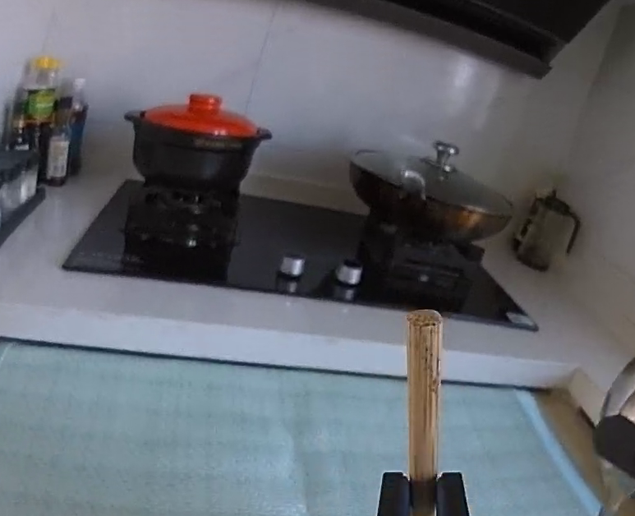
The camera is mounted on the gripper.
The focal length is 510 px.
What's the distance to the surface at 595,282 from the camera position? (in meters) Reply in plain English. The surface at 595,282 lies at roughly 0.983 m from the camera.
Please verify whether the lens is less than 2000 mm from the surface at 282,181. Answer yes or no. Yes.
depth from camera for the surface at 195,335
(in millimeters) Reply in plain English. Along the camera's viewing axis, the surface at 195,335 is 590 mm out.
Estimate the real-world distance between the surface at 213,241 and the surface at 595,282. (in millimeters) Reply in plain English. The surface at 595,282 lies at a distance from the surface at 213,241 of about 786 mm.
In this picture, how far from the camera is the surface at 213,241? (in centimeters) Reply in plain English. In camera coordinates, the surface at 213,241 has a depth of 79.6 cm.
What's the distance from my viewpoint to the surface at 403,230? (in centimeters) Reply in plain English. From the lens, the surface at 403,230 is about 83.8 cm away.
